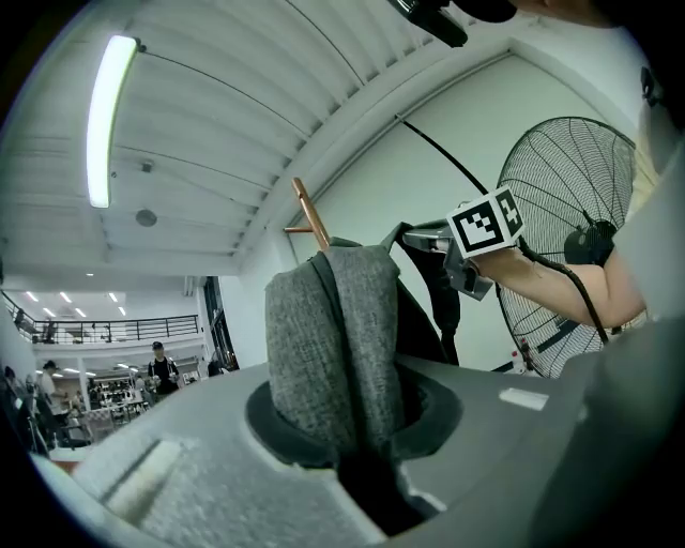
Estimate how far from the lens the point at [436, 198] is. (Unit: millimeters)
It's about 1014 mm away.

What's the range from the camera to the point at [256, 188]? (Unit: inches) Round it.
The depth is 62 in.

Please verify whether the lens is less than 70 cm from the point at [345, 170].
no

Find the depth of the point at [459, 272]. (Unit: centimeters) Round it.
24 cm, roughly.

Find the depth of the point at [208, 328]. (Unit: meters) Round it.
The point at [208, 328] sits about 5.21 m away.

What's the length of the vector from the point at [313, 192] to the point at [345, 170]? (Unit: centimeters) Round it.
41 cm

